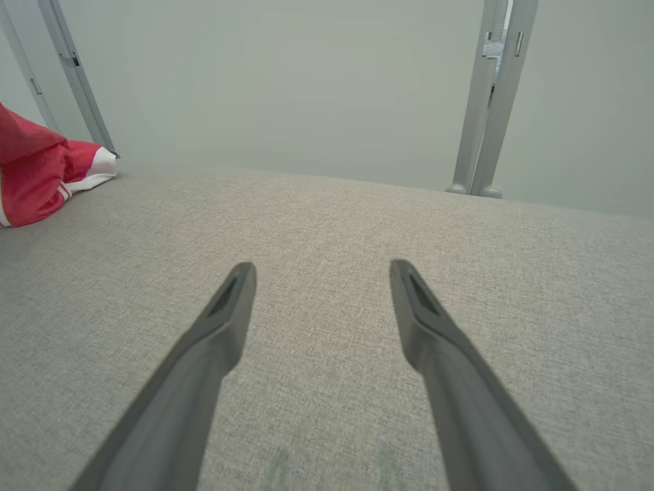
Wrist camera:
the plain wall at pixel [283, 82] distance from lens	69.6 centimeters
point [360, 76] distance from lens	63.9 centimeters
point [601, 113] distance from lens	54.9 centimeters
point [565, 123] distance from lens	57.6 centimeters
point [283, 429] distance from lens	16.7 centimeters
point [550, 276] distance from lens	25.1 centimeters
